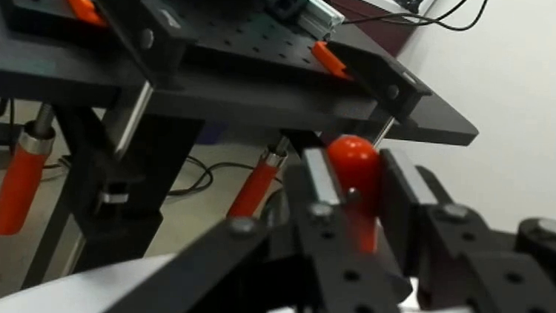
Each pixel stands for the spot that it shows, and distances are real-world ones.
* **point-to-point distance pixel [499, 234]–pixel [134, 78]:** 18.5 cm
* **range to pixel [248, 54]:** 35.2 cm
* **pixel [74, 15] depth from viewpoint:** 26.8 cm
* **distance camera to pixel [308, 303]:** 12.0 cm
